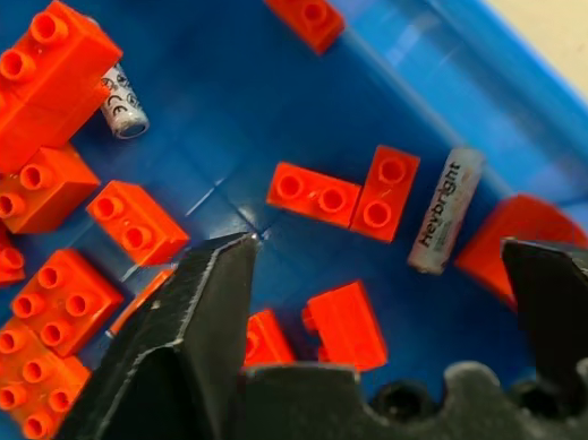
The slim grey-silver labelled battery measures 1.3 cm across.
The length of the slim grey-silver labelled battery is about 4.8 cm.
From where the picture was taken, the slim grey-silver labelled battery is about 16.1 cm away.
